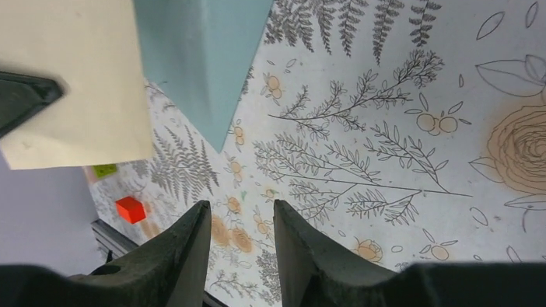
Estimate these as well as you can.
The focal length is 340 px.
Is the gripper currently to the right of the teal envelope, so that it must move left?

yes

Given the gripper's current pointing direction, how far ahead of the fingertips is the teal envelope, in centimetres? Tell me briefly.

Around 18.3 cm forward.

